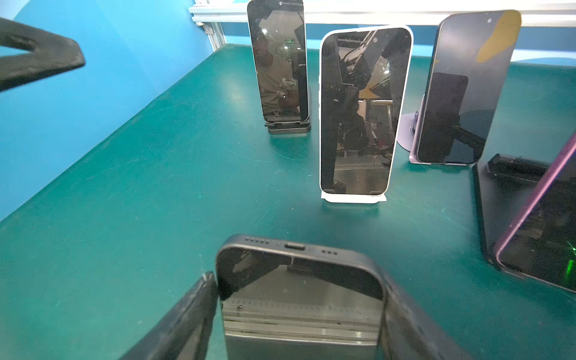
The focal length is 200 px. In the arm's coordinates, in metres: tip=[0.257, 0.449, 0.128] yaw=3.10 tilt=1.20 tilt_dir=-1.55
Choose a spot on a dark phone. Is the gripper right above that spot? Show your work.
Dark phone: pixel (299, 299)
Where the gripper would land: (287, 280)
Offset right in the picture ~ 0.005 m
Offset up in the picture ~ -0.007 m
Picture right, in the arm's axes = (cos(yaw), sin(yaw)) = (cos(3.10), sin(3.10)) = (-0.999, 0.042)
Picture up, in the arm's axes = (-sin(yaw), cos(yaw)) = (-0.042, -0.999)
Move = offset right * picture right + offset up * picture up = 0.005 * (-0.999, 0.042) + (-0.007) * (-0.042, -0.999) = (-0.005, 0.007) m
Goal = tip + move = (0.257, 0.449) + (-0.005, 0.007) = (0.252, 0.456) m
Length of the move = sqrt((-0.005)**2 + 0.007**2) = 0.009 m
Lined up (within 0.02 m)? 0.009 < 0.02, so yes
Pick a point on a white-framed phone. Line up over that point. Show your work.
White-framed phone: pixel (361, 109)
Where the gripper would land: (287, 280)
Offset right in the picture ~ 0.066 m
Offset up in the picture ~ 0.134 m
Picture right, in the arm's axes = (cos(yaw), sin(yaw)) = (cos(3.10), sin(3.10)) = (-0.999, 0.042)
Picture up, in the arm's axes = (-sin(yaw), cos(yaw)) = (-0.042, -0.999)
Move = offset right * picture right + offset up * picture up = 0.066 * (-0.999, 0.042) + 0.134 * (-0.042, -0.999) = (-0.072, -0.131) m
Goal = tip + move = (0.257, 0.449) + (-0.072, -0.131) = (0.185, 0.318) m
Length of the move = sqrt((-0.072)**2 + (-0.131)**2) = 0.149 m
Lined up to begin with (within 0.02 m)? 0.149 >= 0.02, so no
